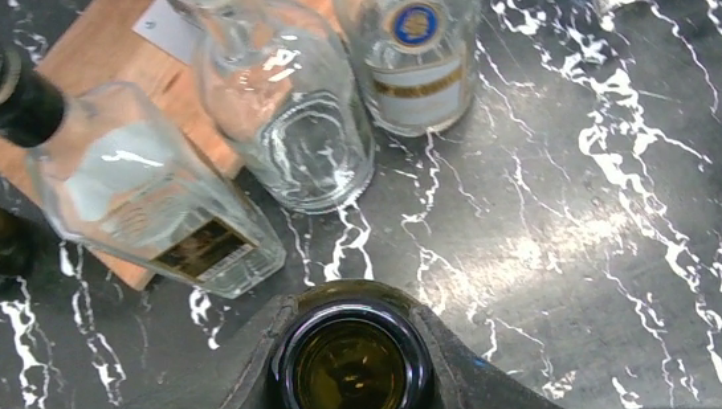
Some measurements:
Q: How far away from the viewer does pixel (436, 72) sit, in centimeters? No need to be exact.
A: about 37 cm
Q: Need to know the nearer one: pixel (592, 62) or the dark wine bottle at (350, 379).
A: the dark wine bottle at (350, 379)
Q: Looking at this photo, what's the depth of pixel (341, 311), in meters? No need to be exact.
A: about 0.12 m
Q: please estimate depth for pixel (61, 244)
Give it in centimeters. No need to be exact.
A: about 48 cm
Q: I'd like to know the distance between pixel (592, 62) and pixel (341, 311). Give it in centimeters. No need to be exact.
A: about 40 cm
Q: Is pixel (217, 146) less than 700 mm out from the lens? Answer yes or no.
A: yes
